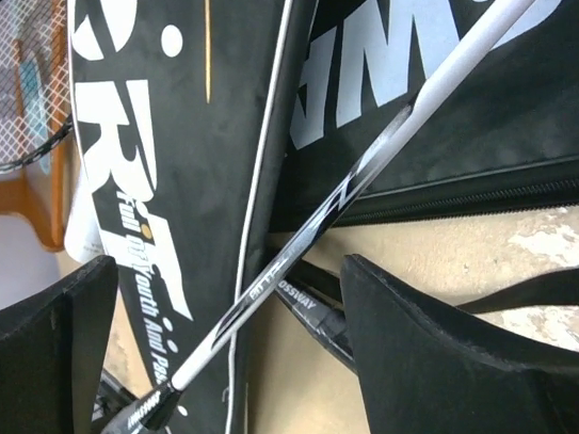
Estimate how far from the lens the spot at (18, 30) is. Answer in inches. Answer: I'd estimate 16.8 in.
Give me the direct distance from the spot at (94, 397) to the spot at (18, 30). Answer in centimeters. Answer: ~44.5 cm
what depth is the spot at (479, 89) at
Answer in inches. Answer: Somewhere near 7.6 in.
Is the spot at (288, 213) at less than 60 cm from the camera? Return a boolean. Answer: True
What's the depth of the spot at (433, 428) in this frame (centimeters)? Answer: Somewhere near 8.5 cm.
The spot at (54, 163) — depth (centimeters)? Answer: The depth is 58.4 cm.
